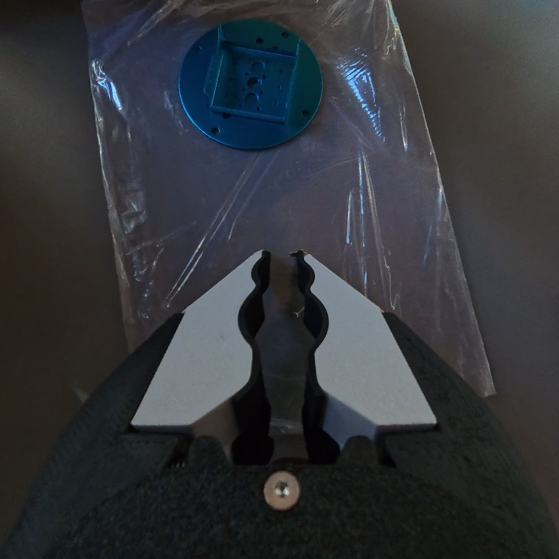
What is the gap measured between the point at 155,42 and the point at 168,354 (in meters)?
0.18

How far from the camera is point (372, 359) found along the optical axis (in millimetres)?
78

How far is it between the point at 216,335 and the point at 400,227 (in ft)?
0.39

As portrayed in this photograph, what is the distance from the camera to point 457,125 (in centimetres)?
16.7

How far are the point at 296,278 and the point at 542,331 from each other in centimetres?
13.0

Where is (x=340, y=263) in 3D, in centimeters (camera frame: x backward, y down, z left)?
(-15.5, -0.8, -3.3)

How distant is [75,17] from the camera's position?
0.578ft

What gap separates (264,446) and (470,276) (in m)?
0.14

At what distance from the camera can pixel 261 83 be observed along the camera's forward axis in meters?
0.17

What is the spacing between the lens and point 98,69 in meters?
0.17

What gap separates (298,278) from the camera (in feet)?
0.46

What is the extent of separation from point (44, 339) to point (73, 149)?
0.330ft

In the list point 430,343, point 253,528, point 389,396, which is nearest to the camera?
point 253,528

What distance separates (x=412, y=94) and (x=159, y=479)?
20.7 cm

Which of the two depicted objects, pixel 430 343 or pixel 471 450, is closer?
pixel 471 450

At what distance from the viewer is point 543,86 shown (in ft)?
0.56

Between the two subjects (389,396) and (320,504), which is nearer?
(320,504)

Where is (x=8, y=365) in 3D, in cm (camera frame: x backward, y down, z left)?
(-14.6, 4.2, 13.0)

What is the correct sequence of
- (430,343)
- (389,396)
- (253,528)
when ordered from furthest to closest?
(430,343), (389,396), (253,528)

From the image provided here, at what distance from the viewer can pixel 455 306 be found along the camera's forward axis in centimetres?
15.1

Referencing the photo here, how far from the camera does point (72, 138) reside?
0.17 meters

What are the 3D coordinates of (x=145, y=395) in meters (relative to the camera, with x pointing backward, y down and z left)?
(-0.070, 0.027, 0.031)

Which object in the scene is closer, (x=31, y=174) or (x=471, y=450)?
(x=471, y=450)
